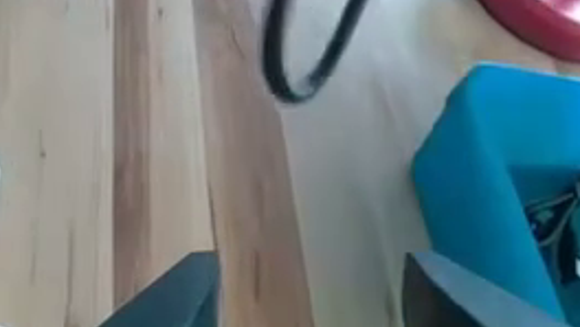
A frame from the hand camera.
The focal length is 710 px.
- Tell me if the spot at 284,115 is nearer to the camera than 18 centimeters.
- no
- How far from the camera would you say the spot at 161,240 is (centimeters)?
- roughly 30.1 centimeters
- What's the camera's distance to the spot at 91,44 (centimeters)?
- roughly 34.6 centimeters
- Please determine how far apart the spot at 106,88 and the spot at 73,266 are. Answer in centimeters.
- roughly 9.5 centimeters
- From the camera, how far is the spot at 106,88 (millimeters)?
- roughly 334 millimeters
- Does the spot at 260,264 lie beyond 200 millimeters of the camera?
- yes
